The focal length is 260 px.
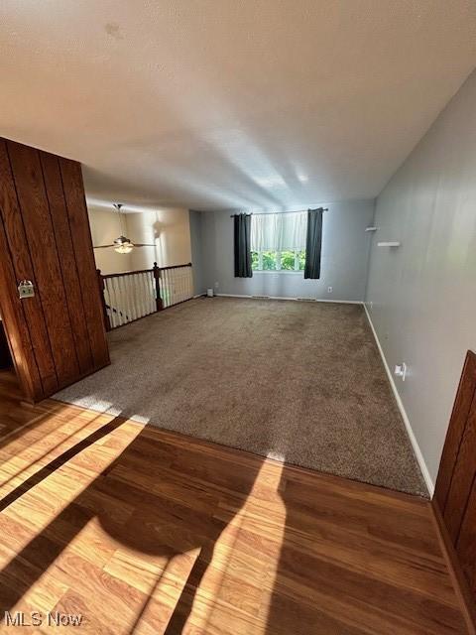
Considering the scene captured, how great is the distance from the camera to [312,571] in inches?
43.2

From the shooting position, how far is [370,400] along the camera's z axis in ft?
7.43

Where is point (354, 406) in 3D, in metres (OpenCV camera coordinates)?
(0.99, 0.76, 2.19)

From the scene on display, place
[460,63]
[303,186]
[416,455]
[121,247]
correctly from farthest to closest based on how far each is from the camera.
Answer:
[121,247]
[303,186]
[416,455]
[460,63]

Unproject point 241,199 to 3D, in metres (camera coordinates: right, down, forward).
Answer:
(0.07, -2.29, 4.99)

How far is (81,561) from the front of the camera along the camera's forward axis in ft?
3.75

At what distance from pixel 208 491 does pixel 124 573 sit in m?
0.49

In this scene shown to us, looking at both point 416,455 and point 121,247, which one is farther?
point 121,247

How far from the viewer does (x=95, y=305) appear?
111 inches

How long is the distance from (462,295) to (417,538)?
1.18 meters

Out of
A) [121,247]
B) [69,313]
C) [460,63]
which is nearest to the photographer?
[460,63]

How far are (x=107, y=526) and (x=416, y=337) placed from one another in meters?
2.24

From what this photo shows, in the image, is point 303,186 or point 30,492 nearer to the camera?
point 30,492

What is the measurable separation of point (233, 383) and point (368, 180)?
11.2 feet

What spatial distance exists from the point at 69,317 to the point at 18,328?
0.45 meters

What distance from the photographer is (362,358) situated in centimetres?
308

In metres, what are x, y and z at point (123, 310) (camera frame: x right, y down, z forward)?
(-2.04, -0.13, 4.56)

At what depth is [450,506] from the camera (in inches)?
46.8

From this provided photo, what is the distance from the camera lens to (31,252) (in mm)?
2174

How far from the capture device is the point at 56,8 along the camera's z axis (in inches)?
37.2

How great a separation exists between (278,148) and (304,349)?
2286mm

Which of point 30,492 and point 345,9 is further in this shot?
point 30,492

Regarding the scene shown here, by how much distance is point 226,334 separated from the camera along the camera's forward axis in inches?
158
